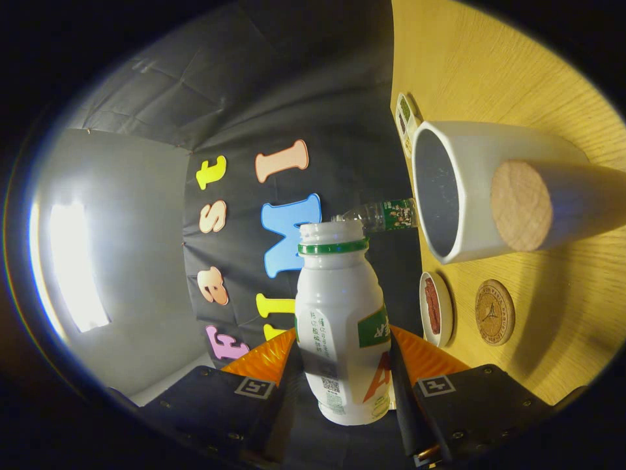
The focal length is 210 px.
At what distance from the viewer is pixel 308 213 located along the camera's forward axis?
0.84 m

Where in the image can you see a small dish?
(435,309)

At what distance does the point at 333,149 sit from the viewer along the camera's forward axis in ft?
2.71

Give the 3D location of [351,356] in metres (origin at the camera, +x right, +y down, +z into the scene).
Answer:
(0.016, 0.069, 0.090)

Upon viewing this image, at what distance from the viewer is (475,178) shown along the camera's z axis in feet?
0.20

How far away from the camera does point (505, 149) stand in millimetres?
59

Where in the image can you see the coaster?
[493,311]

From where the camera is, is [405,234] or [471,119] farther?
[405,234]

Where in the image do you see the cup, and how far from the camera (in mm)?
[480, 190], 61 mm

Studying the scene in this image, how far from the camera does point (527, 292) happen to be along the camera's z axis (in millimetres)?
100

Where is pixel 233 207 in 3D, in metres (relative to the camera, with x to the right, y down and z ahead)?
(-0.394, -0.156, 1.000)

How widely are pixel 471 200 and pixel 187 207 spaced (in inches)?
55.34

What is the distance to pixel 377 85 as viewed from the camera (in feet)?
2.44

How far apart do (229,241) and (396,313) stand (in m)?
0.82

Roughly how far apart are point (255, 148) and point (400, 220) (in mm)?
904

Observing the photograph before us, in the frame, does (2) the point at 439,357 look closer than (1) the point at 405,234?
Yes

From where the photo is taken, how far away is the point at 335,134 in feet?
2.71

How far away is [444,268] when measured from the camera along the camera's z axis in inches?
12.86

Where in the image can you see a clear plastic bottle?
(379, 215)

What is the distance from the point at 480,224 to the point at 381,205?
12.65 inches

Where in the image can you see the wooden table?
[577,307]

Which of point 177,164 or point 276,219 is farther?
point 177,164

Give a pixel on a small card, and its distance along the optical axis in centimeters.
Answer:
[407, 121], 40.1 centimeters
